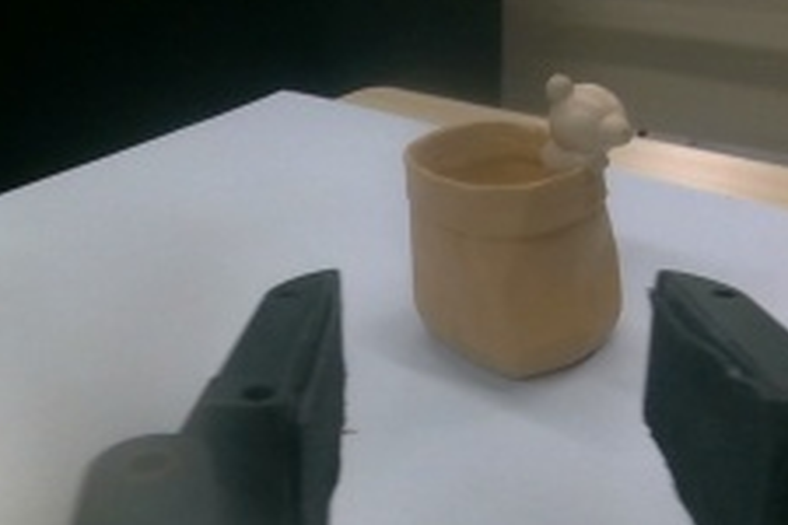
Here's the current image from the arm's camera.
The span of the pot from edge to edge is 74 mm.
